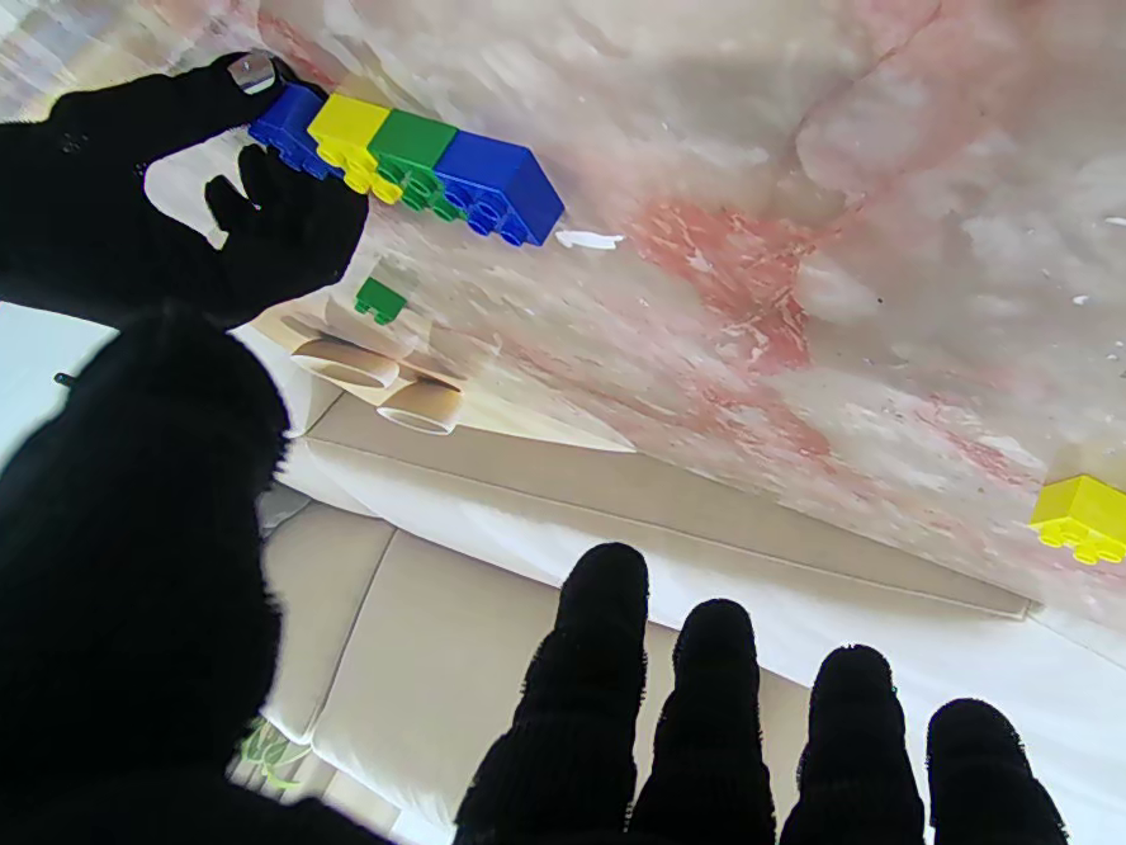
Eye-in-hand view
Question: width of the blue brick at pixel 497,185?
Answer: About 4.5 cm

